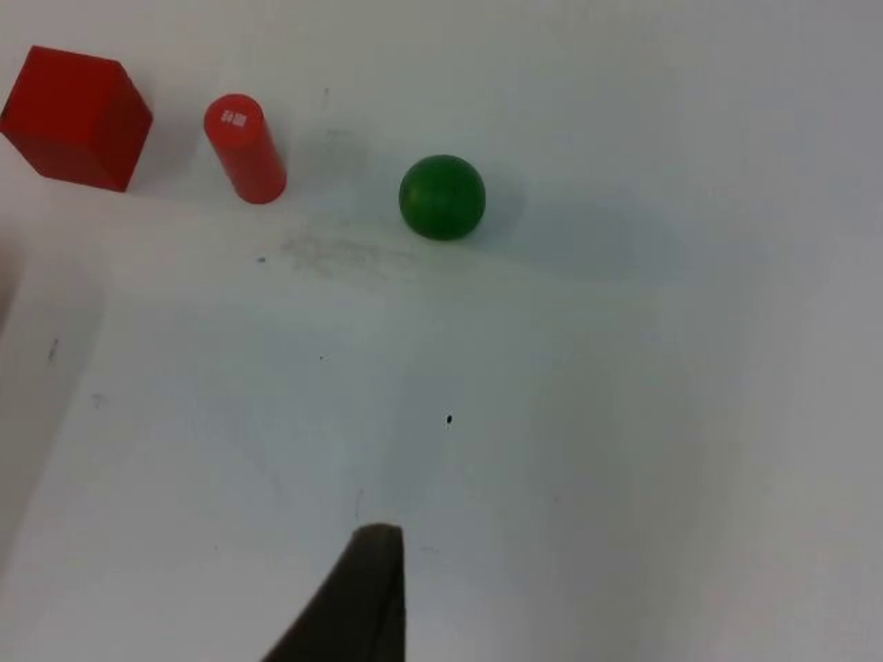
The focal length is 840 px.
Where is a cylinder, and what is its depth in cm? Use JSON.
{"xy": [237, 130], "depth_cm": 40.0}
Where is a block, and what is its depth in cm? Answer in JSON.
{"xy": [75, 116], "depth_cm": 41.4}
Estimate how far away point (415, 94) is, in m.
0.476
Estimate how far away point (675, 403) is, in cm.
41.6
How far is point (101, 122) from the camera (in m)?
0.418
